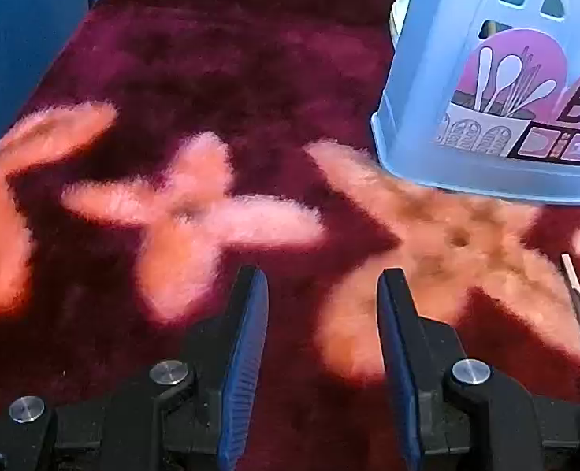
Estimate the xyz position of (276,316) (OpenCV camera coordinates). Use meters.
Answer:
(-0.005, 0.029, 0.175)

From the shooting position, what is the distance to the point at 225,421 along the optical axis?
7.7cm

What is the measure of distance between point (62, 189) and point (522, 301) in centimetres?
20.5

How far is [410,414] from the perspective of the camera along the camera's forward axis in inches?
3.06

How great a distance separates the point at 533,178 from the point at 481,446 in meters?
0.204

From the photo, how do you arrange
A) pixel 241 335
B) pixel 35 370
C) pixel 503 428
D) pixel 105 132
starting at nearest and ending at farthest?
pixel 503 428 < pixel 241 335 < pixel 35 370 < pixel 105 132

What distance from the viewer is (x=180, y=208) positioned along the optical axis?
0.661 ft

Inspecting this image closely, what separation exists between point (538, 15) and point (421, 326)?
146 mm

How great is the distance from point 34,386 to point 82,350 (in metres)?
0.022

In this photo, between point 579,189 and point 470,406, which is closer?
point 470,406

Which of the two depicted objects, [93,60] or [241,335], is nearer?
[241,335]

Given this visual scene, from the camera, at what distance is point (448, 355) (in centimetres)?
8.7

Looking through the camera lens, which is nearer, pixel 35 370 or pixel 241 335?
pixel 241 335

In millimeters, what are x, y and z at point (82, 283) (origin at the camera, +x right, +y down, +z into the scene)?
(-76, 19, 166)

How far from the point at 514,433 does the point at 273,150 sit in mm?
191

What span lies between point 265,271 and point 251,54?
0.546 ft

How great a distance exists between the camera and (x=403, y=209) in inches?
8.72

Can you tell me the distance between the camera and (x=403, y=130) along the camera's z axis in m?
0.226

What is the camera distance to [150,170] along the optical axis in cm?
21.3

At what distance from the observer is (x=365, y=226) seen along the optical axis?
21.2 centimetres

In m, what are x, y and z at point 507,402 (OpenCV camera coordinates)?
(0.035, 0.029, 0.072)

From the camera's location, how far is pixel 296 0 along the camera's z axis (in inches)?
13.90

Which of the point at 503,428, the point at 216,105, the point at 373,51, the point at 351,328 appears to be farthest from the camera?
the point at 373,51
